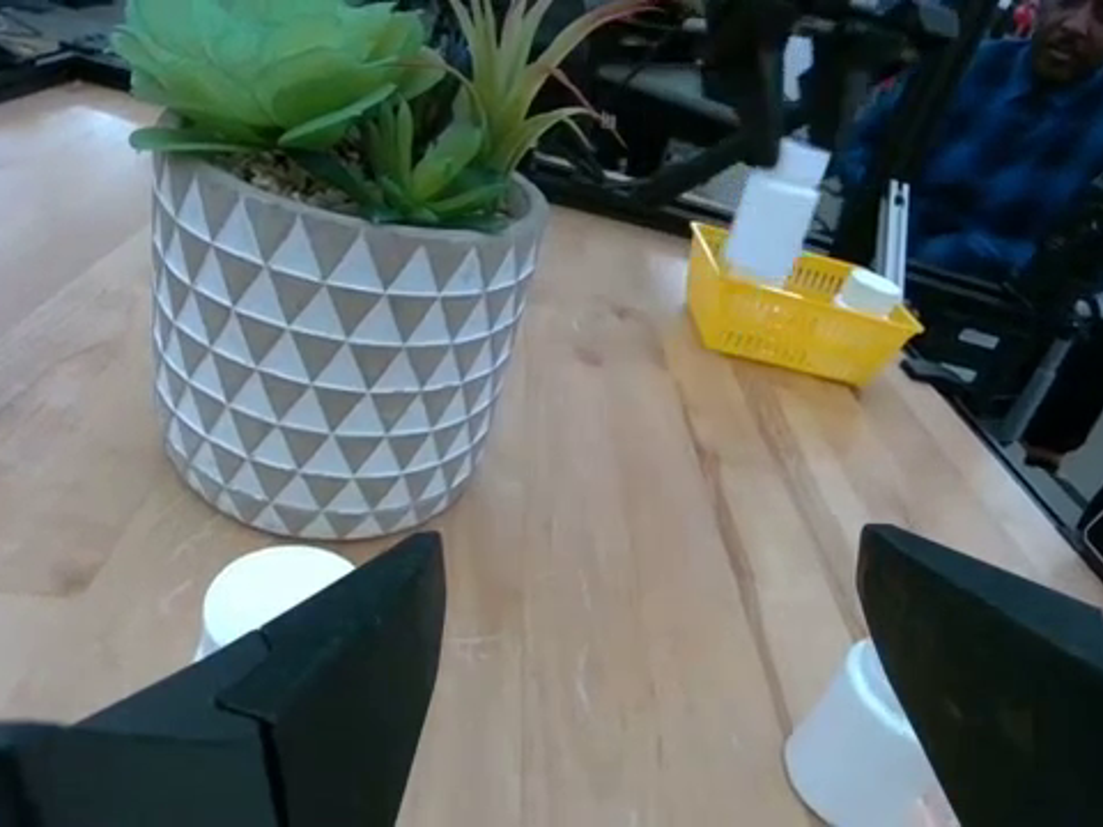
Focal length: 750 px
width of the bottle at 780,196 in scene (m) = 0.04
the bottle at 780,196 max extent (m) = 0.07
